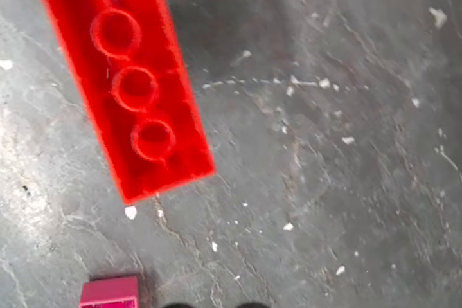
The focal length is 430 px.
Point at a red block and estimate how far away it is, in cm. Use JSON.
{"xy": [111, 11], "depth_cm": 12.2}
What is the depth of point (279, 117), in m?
0.244
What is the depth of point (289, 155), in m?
0.253
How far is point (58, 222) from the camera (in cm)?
24.3
